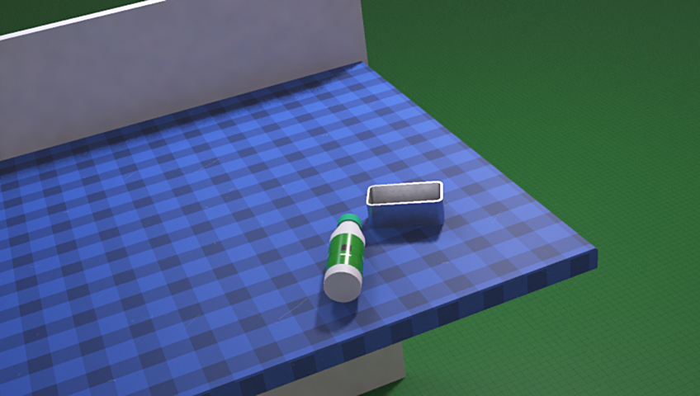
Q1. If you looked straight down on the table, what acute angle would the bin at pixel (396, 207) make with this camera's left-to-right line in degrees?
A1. 5

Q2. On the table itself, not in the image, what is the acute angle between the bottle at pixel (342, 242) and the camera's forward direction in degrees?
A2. 8

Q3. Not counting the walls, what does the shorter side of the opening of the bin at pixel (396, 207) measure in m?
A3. 0.044

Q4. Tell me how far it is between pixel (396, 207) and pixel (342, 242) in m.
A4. 0.108

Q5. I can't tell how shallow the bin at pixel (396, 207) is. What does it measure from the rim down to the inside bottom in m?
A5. 0.033

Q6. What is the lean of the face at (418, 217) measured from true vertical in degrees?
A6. 0

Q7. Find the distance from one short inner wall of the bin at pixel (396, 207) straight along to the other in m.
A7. 0.091

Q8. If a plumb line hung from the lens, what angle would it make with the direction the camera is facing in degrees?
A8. 59

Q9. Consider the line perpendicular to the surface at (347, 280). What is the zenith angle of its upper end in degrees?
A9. 90

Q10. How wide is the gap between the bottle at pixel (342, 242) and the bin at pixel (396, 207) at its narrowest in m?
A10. 0.022

